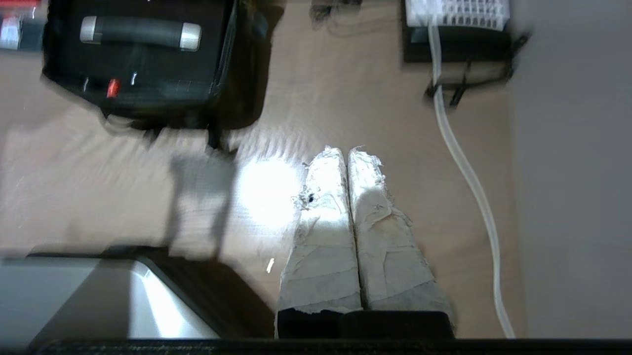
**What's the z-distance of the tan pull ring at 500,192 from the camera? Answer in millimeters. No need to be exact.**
I don't see any tan pull ring in this image.

**Locate any case with one point.**
148,68

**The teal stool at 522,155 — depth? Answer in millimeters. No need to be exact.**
The camera can't see the teal stool from here.

**Please report the distance between the lens and pixel 64,39. Answer in millimeters. No need to be exact.**
It's about 514 mm away.

